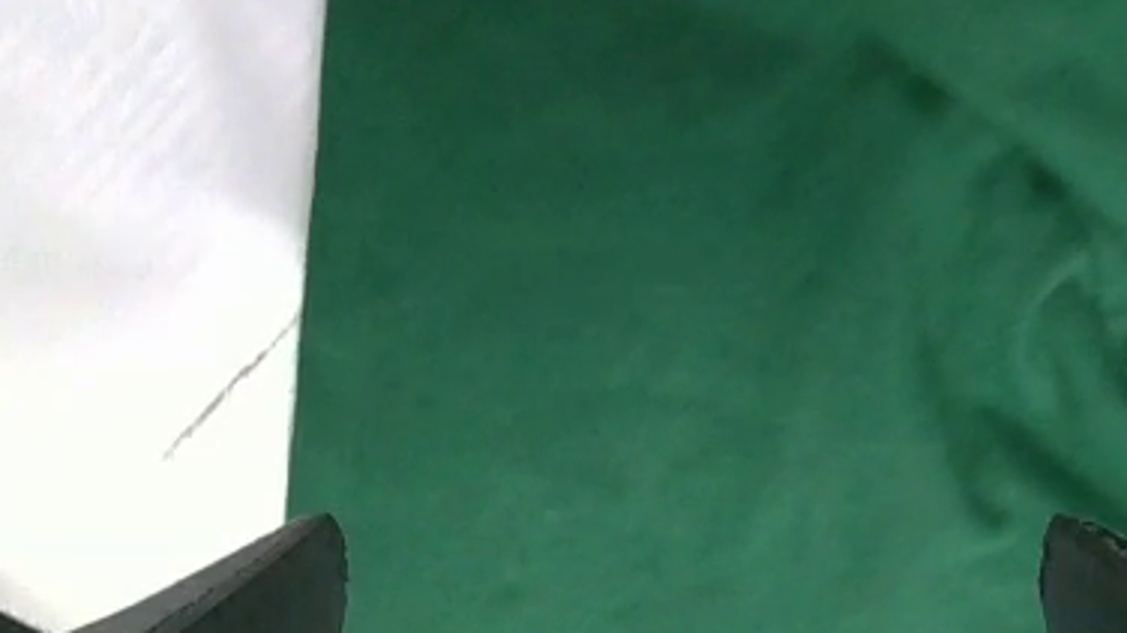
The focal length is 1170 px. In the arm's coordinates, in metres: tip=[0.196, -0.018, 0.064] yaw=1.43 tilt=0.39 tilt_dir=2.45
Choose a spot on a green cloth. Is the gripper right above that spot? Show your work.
Green cloth: pixel (924, 112)
Where the gripper would land: (617, 340)
Gap right in the image ~ 0.049 m
Gap up in the image ~ 0.036 m
Image right, in the arm's axes = (cos(yaw), sin(yaw)) = (cos(1.43), sin(1.43)) = (0.140, 0.990)
Image up, in the arm's axes = (-sin(yaw), cos(yaw)) = (-0.990, 0.140)
Move = gap right * image right + gap up * image up = 0.049 * (0.140, 0.990) + 0.036 * (-0.990, 0.140) = (-0.029, 0.054) m
Goal = tip + move = (0.196, -0.018) + (-0.029, 0.054) = (0.167, 0.036) m
Length of the move = sqrt((-0.029)**2 + 0.054**2) = 0.061 m
Lined up (within 0.02 m)? 0.061 >= 0.02, so no
